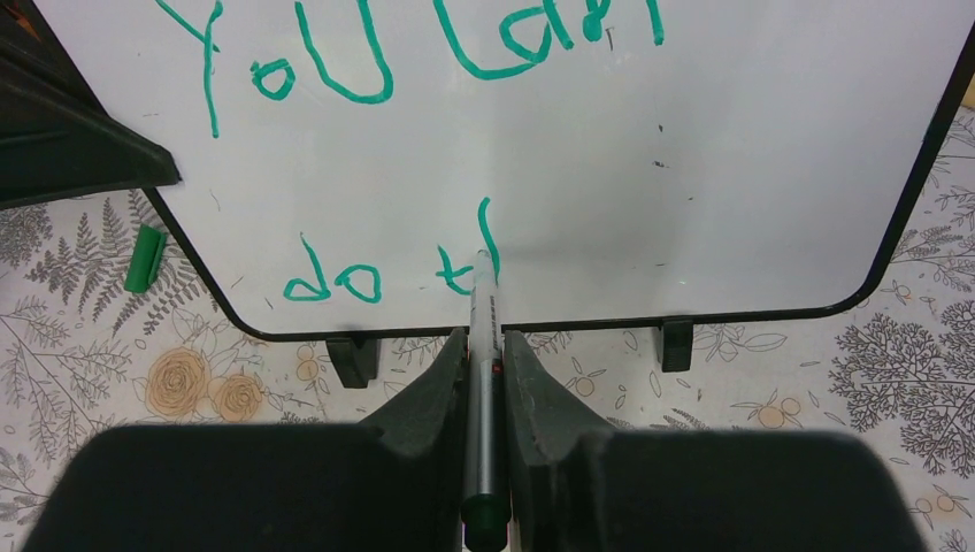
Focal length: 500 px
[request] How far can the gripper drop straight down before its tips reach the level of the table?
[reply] 11 centimeters
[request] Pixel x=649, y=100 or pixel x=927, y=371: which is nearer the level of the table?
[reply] pixel x=927, y=371
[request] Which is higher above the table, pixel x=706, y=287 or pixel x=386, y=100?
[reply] pixel x=386, y=100
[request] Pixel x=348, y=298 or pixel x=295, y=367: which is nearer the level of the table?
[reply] pixel x=295, y=367
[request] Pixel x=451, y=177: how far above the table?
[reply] 9 centimeters
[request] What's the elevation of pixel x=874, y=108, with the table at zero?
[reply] 10 centimeters
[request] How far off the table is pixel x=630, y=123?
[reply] 10 centimeters
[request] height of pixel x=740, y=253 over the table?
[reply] 5 centimeters
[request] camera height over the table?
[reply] 26 centimeters
